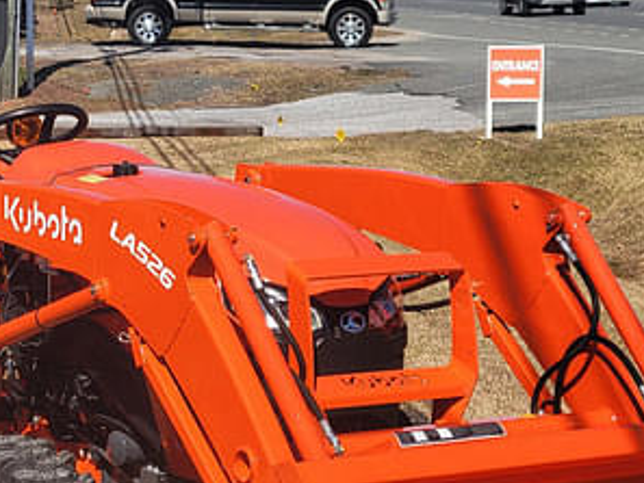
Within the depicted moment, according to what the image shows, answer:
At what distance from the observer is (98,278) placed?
461 centimetres

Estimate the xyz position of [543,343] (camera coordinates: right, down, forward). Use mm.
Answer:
(680, 313, 5237)

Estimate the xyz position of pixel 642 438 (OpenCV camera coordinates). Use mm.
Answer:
(785, 483, 4162)

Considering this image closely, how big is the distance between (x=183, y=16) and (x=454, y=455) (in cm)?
3037

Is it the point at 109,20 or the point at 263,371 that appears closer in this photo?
the point at 263,371

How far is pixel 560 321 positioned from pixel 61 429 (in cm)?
156

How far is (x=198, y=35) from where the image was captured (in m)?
36.1

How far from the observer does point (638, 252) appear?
45.4 ft

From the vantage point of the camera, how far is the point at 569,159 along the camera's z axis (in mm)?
16847

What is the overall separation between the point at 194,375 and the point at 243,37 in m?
32.1

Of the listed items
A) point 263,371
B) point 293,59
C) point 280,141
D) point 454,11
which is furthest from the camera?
point 454,11

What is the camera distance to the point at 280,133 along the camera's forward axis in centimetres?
1946

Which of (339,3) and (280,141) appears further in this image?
(339,3)

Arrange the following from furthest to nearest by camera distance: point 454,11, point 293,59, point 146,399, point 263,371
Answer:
point 454,11 → point 293,59 → point 146,399 → point 263,371

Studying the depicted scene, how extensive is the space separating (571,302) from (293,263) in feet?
3.10

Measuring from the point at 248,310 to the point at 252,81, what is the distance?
21242mm

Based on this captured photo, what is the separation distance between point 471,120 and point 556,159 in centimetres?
335

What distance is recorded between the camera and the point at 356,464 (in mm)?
3900

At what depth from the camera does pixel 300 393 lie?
417cm

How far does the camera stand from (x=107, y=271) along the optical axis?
4.57 meters

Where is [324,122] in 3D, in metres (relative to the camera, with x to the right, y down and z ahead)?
(0.03, -1.43, 20.55)

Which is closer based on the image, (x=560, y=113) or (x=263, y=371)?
(x=263, y=371)

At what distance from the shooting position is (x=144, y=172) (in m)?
5.57
